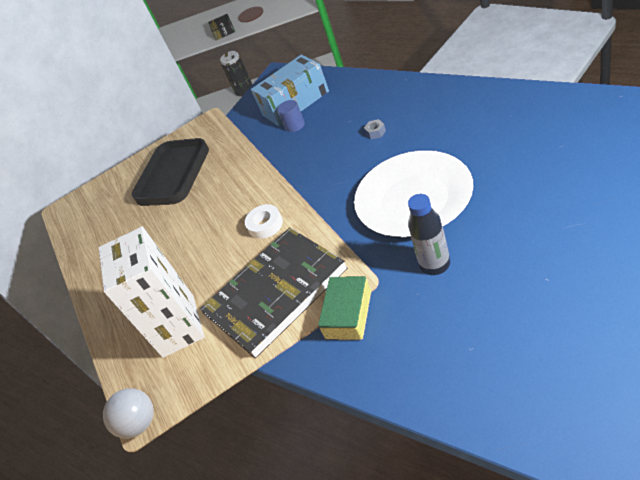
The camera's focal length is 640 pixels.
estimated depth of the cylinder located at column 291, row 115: 122.8 cm.
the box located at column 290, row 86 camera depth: 125.0 cm.
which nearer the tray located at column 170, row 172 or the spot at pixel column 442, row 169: The spot at pixel column 442, row 169.
